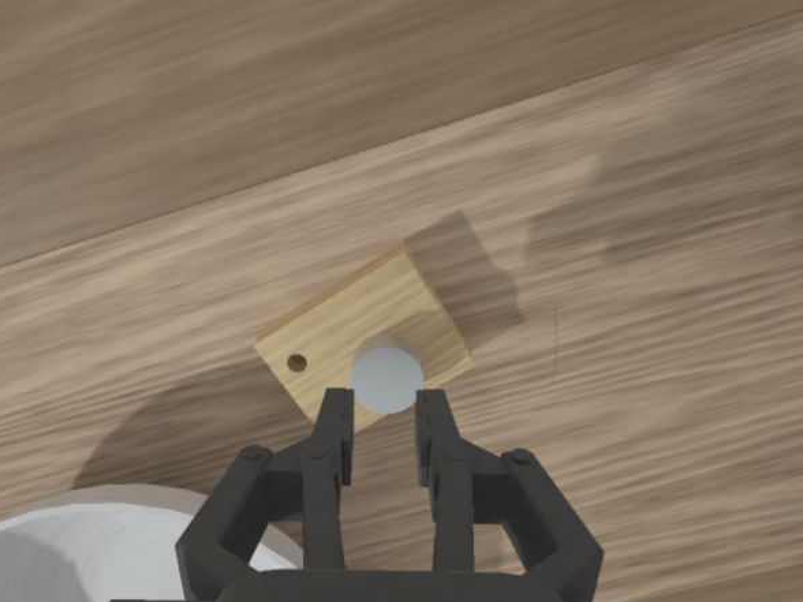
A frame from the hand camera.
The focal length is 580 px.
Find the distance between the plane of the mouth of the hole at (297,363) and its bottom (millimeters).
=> 8mm
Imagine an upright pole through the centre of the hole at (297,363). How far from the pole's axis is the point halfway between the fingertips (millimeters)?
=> 31mm
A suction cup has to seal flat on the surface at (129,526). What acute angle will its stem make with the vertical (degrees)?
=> 7°
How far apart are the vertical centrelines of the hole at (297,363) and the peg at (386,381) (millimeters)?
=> 32mm
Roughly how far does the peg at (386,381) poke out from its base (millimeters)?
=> 14mm
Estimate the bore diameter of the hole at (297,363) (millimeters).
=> 7mm
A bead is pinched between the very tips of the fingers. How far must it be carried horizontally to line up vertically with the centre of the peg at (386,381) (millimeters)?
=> 4mm
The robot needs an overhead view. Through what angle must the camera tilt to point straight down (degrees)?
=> 18°
